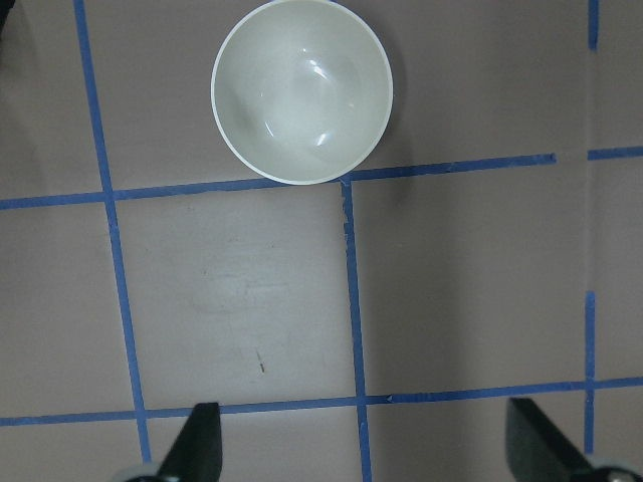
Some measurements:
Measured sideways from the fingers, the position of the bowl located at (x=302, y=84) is 1.4 inches to the left.
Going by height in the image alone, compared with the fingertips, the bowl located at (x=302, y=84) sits higher.
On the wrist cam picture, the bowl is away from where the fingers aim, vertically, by 6.9 inches up.
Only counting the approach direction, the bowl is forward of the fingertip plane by 12.2 inches.
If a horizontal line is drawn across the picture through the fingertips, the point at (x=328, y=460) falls below it.
